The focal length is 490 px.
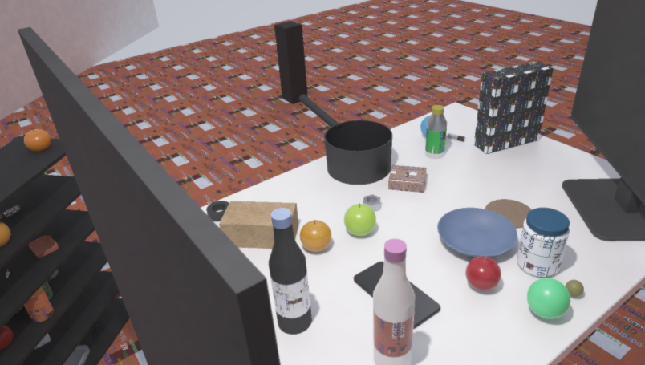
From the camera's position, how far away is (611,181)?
114.0 centimetres

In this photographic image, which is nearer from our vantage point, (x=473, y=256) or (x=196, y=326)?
(x=196, y=326)

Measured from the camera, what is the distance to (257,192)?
3.956 feet

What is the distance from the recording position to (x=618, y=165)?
1044 mm

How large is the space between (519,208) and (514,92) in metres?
0.32

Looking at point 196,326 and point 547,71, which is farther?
point 547,71

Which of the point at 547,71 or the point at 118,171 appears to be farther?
the point at 547,71

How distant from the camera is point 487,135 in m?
1.27

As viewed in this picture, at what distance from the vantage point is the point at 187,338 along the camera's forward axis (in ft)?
1.67

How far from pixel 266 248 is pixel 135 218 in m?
0.54

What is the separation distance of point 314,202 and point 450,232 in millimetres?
319

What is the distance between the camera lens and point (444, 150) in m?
1.30

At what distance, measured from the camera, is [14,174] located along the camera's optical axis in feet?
5.00

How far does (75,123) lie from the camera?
0.63 meters

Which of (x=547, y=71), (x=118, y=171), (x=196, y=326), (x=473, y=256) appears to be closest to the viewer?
(x=196, y=326)

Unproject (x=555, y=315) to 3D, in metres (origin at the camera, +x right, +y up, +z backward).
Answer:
(0.379, -0.216, -0.798)

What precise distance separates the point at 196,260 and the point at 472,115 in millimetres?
1303

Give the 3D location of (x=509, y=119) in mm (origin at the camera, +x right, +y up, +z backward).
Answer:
(481, 163, -1263)

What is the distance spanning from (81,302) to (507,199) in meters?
1.62

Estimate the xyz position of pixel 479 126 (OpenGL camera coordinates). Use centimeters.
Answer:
(41.3, 14.8, -129.7)

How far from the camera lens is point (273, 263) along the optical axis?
765 mm

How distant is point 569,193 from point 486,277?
1.305 feet

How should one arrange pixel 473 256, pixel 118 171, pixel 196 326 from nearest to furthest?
1. pixel 196 326
2. pixel 118 171
3. pixel 473 256
